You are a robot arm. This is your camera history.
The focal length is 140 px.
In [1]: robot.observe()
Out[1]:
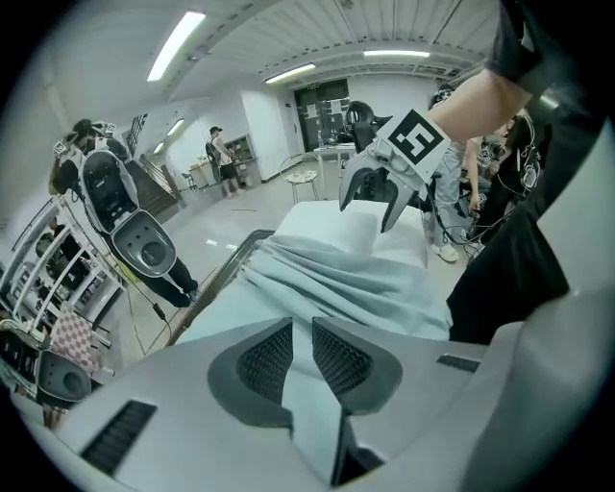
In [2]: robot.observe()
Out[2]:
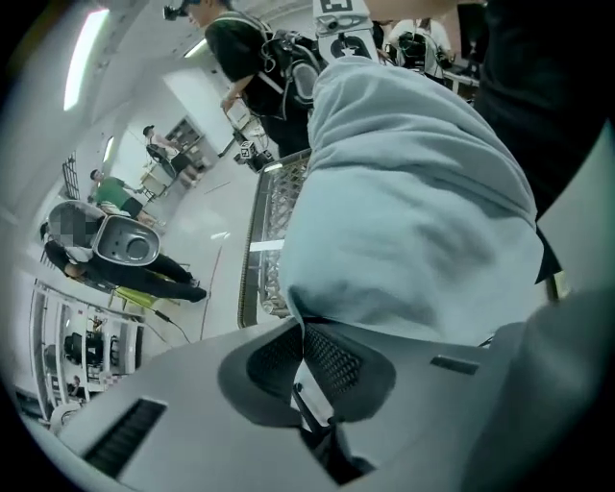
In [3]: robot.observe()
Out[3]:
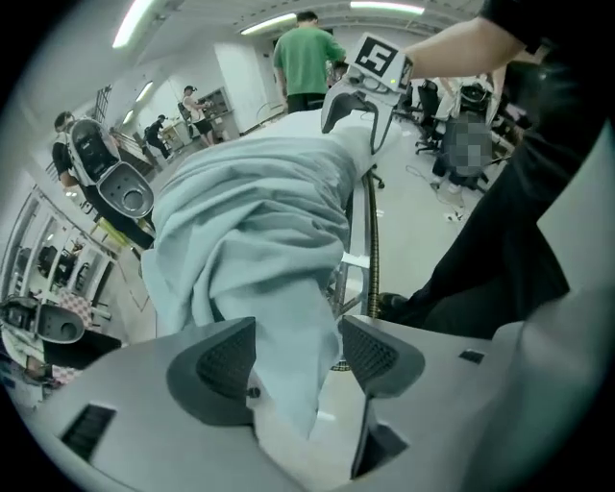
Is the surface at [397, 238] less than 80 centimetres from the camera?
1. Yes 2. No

2

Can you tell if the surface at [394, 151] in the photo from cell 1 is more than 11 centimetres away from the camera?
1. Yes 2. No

1

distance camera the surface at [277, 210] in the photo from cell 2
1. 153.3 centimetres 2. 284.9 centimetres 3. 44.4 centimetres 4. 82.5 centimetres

3

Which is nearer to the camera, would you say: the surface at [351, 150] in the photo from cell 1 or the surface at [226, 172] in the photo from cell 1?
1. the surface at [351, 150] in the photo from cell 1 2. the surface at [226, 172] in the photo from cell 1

1

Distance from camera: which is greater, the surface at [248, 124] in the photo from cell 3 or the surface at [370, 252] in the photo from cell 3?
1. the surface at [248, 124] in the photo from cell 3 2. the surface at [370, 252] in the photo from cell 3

1

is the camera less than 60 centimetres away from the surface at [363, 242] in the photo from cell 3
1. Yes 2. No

1

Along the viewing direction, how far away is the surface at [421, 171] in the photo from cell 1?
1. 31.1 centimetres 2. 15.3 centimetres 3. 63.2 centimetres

2

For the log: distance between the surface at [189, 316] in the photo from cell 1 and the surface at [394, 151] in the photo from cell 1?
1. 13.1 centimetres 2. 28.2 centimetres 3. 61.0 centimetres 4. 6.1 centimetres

3

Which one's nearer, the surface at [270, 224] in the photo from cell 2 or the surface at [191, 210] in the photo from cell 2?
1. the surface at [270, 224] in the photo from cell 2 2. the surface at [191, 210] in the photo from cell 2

1

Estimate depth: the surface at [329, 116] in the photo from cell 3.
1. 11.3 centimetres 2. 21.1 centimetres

2

